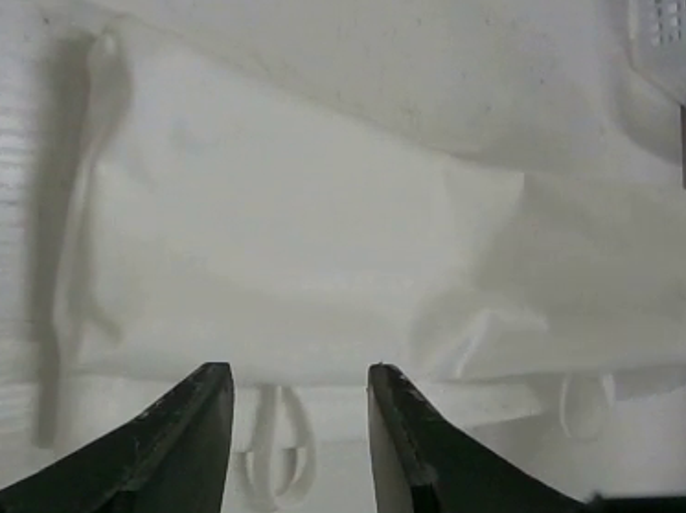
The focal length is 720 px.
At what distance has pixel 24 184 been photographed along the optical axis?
0.180 meters

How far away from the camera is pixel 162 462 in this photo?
91 millimetres

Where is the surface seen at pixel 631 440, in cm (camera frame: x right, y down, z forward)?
(22.3, 14.3, 55.2)

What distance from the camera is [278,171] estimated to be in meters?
0.251

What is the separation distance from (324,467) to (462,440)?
0.179m

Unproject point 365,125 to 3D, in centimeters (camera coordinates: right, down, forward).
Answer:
(0.9, -5.1, 28.8)

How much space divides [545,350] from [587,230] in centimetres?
5.9

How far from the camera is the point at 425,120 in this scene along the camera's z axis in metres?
0.335

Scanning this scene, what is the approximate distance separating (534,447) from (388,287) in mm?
184

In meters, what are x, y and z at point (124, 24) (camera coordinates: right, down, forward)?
(-0.063, -0.066, 0.206)

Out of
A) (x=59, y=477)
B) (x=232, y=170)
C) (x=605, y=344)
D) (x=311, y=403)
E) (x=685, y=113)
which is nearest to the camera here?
(x=59, y=477)

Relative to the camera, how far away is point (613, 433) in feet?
1.697

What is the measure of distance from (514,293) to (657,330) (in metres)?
0.062

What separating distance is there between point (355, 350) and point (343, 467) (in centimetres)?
4.7

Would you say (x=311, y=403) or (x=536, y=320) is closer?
(x=311, y=403)

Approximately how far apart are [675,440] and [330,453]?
19.81 inches

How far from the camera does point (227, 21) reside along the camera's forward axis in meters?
0.239

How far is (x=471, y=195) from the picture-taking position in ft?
1.044

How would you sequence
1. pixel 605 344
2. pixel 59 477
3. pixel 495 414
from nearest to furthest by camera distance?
pixel 59 477
pixel 605 344
pixel 495 414

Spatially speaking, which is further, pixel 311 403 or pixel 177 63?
pixel 311 403

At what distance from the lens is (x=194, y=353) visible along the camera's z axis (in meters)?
0.215

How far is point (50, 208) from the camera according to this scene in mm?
186

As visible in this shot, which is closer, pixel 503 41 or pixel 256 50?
pixel 256 50
